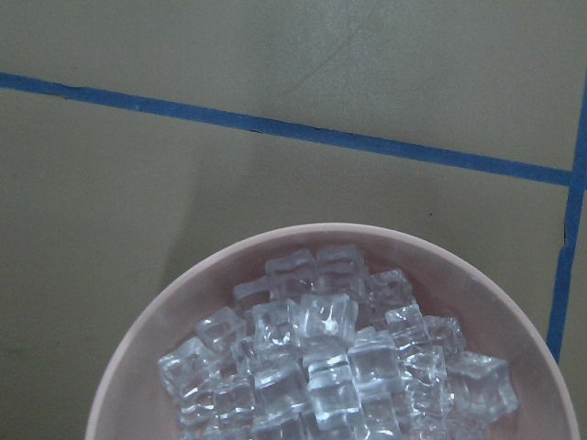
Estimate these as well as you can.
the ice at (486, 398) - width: 27 millimeters
